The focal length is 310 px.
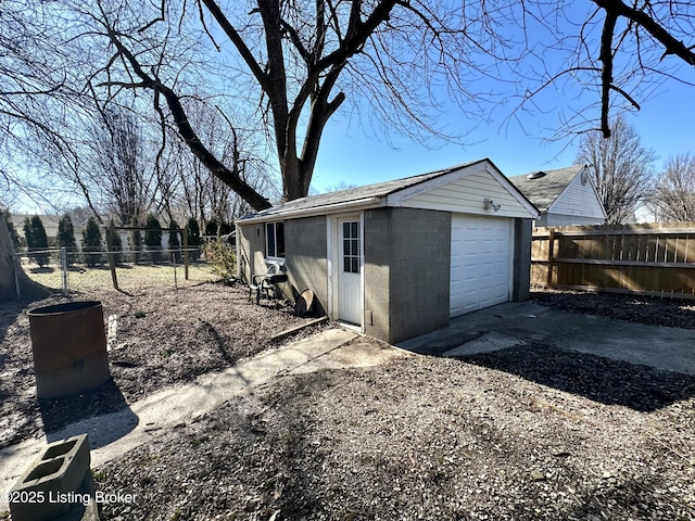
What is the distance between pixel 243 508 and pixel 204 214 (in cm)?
3038

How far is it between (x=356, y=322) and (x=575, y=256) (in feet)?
25.4

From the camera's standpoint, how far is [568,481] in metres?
2.18

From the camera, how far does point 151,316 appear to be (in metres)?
7.06

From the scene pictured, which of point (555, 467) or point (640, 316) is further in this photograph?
point (640, 316)

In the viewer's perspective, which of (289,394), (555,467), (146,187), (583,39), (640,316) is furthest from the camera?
(146,187)

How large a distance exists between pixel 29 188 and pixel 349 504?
800 centimetres

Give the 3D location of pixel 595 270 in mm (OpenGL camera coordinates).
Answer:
(7334, -305, -9070)

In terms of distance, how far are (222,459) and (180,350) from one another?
125 inches

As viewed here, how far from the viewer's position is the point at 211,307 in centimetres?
778

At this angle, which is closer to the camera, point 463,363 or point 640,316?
point 463,363

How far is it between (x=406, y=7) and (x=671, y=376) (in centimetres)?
806

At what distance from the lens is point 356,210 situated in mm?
5434

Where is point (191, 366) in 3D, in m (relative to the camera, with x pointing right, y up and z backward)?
(-2.34, -1.59, -4.61)

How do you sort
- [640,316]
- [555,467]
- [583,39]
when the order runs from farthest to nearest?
[640,316], [583,39], [555,467]

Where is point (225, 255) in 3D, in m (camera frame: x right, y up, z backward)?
(-4.92, 0.20, -12.35)

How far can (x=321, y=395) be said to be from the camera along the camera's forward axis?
139 inches

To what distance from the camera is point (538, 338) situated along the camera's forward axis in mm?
5453

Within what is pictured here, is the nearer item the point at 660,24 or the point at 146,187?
the point at 660,24

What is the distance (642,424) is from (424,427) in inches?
80.4

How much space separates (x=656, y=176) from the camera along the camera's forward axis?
24219 mm

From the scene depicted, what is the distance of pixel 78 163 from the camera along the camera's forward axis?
6164mm

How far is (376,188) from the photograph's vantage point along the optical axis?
6406mm
